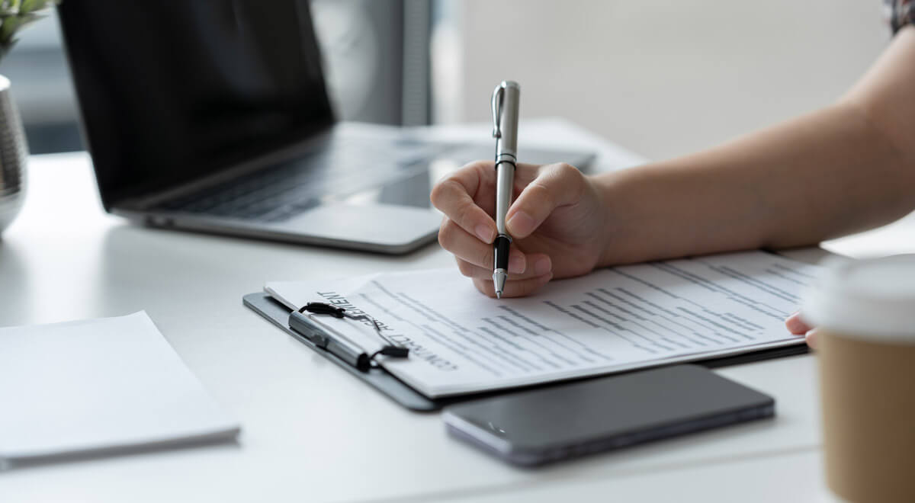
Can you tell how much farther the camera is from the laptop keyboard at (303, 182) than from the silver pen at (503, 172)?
0.263 meters, approximately.

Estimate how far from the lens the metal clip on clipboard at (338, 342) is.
The metal clip on clipboard at (338, 342) sits about 0.804 meters away.

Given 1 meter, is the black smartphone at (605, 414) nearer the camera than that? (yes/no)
Yes.

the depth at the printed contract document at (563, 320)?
0.842 meters, roughly.

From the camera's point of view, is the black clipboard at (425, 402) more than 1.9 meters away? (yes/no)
No.

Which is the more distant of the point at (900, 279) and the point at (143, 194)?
The point at (143, 194), by depth.

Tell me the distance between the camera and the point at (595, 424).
It's about 0.698 meters away.

